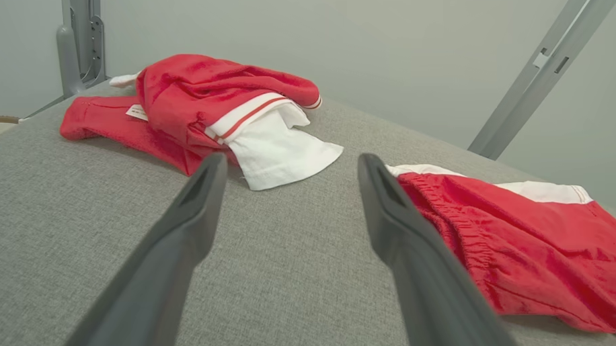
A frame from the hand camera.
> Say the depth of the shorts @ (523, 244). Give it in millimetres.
Approximately 244 mm
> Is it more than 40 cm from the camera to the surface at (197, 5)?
Yes
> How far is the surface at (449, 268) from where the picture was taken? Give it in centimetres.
Approximately 7.1 cm
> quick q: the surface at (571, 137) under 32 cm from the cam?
No
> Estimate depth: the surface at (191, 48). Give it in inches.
Approximately 30.6 in
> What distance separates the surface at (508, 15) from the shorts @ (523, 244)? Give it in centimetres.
Approximately 57.8 cm
